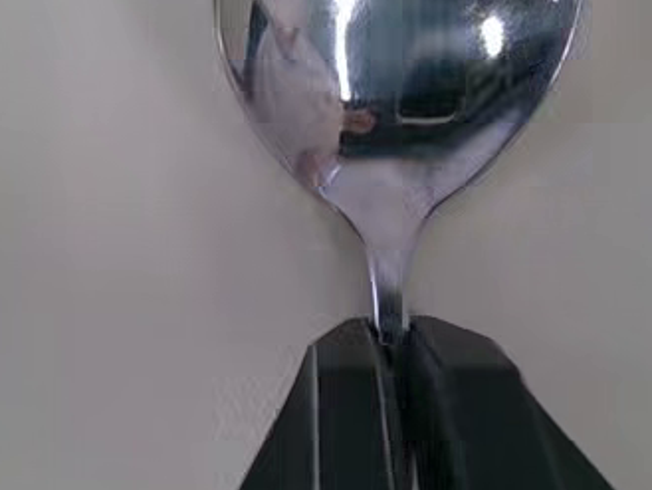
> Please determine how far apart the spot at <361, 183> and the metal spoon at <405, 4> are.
22 millimeters.
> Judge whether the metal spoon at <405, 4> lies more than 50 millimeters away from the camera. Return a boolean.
True
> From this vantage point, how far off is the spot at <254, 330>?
109 millimeters.
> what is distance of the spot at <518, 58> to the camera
100 millimeters.
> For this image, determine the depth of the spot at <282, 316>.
109 millimeters.
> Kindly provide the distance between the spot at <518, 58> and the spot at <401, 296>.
33 millimeters.
